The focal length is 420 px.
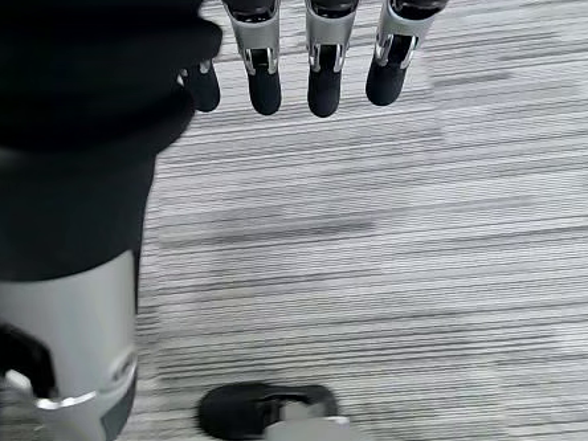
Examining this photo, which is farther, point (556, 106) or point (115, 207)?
point (556, 106)

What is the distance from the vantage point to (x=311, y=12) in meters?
0.142

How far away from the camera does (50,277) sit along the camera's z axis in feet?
0.216

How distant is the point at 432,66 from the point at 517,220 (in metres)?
0.286

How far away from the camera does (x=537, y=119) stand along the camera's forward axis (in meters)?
0.664

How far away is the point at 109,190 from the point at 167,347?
0.595 m

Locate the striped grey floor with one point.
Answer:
(480, 265)

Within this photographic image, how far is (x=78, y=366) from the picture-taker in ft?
0.257

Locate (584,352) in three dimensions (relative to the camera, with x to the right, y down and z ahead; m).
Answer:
(0.386, 0.175, 0.573)

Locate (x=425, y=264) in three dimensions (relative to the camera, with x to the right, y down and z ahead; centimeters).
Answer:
(19.1, 6.2, 61.6)

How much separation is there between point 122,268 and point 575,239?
691mm

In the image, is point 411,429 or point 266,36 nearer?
point 266,36

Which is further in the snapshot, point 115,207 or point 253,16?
point 253,16

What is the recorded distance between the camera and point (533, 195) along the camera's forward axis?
633 millimetres

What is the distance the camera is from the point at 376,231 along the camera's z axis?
63.2 centimetres

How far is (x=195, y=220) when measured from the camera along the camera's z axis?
655 millimetres

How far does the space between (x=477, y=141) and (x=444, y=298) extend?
0.835ft

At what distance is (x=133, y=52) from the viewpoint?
5.5 centimetres
